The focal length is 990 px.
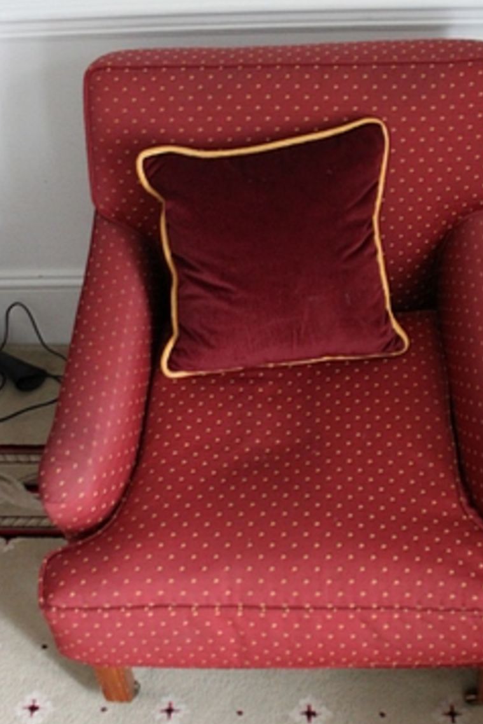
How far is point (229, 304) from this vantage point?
1472 mm

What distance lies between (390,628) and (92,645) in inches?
16.6

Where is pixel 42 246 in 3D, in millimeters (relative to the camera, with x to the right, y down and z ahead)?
(-417, -242, 2076)

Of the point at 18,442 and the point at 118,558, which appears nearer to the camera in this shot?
the point at 118,558

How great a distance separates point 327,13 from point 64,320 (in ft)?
2.93

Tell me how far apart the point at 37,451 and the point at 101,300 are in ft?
1.94

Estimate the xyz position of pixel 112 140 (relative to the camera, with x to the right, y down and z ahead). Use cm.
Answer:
(-20, -35, 155)

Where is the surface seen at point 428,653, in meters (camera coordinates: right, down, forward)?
(0.26, 0.41, 1.39)

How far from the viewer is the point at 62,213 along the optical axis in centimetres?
201

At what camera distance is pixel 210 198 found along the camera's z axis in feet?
4.80

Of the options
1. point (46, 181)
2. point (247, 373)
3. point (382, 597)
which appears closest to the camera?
point (382, 597)

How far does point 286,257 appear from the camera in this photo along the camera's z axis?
4.76 ft

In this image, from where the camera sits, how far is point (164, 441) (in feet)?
4.86

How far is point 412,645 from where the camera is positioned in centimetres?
137

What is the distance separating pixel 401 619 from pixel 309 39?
1.01 m

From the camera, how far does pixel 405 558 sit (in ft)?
4.33

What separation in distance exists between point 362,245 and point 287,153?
178mm

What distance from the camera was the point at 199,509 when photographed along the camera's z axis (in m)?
1.38

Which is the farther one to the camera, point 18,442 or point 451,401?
point 18,442

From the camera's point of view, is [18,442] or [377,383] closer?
[377,383]

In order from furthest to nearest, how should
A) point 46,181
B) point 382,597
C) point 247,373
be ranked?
point 46,181, point 247,373, point 382,597

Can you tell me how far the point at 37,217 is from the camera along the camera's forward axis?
79.7 inches

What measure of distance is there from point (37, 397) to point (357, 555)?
3.25 ft
